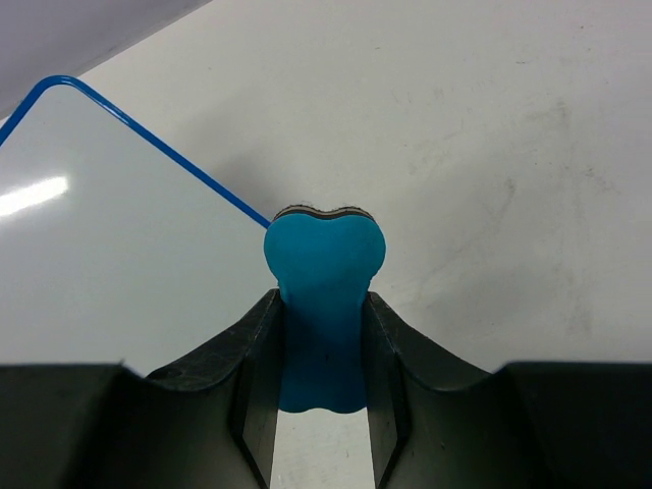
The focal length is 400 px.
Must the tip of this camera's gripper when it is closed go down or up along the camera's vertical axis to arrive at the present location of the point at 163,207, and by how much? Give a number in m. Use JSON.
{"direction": "up", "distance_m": 0.042}

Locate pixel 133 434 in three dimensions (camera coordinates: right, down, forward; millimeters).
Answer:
(-19, 20, 40)

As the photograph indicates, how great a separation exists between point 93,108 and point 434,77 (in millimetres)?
259

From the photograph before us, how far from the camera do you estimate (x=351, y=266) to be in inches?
5.05

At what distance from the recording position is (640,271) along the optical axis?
0.25m

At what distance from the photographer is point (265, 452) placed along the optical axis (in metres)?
0.10

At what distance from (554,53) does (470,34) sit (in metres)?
0.07

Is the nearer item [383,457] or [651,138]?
[383,457]

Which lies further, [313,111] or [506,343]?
[313,111]

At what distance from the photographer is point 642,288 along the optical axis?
0.808 feet

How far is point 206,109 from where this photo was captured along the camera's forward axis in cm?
40.6

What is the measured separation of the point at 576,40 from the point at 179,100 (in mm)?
366

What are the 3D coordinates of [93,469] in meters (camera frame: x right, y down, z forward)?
(-0.020, 0.019, 0.034)

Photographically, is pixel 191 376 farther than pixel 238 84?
No

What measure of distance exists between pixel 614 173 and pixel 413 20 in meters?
0.21

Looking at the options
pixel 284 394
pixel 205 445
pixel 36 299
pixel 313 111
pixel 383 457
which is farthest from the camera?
pixel 313 111

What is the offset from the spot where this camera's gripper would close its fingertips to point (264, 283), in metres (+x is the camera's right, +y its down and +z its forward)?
(-0.039, 0.010, 0.137)

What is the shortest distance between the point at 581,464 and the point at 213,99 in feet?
1.41

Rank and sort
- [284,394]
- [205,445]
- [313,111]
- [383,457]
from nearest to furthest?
1. [205,445]
2. [383,457]
3. [284,394]
4. [313,111]

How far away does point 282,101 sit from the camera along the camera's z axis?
0.38 metres

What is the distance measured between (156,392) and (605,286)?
28.8 cm

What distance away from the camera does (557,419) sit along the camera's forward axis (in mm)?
32

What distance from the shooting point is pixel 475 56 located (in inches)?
12.93

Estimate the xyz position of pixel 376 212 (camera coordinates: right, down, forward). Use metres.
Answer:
(0.041, -0.024, 0.317)

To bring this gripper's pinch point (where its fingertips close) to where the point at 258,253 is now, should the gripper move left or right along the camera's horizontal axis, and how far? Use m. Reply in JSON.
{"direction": "left", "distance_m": 0.043}

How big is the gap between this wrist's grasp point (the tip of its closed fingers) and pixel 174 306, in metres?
0.16

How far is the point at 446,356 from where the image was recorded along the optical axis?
8.5cm
